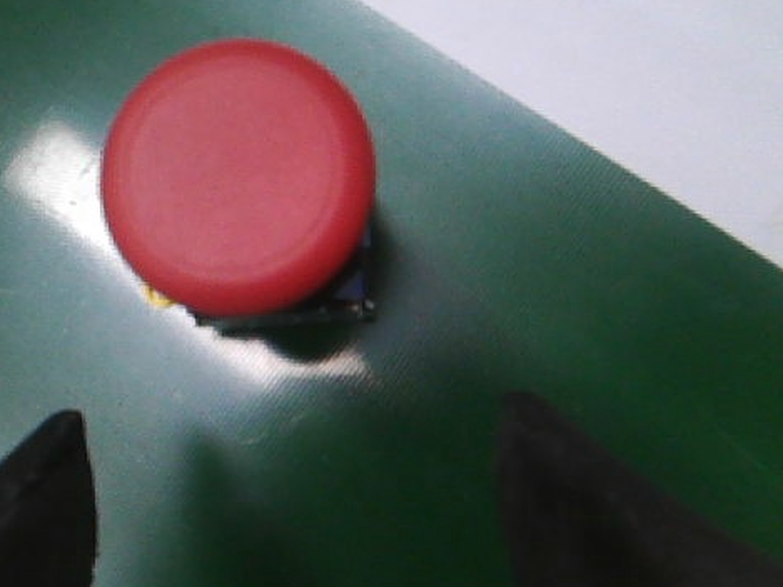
**Question:** Vertically, in the tool's frame, how far is it from the tool tip's line to the red button?
**Answer:** 4.2 centimetres up

**Question:** How far must the arm move sideways so the gripper is aligned with the red button?
**Answer:** 0.9 centimetres left

**Question:** How far does the camera sit from the red button?
**Answer:** ~10.9 centimetres

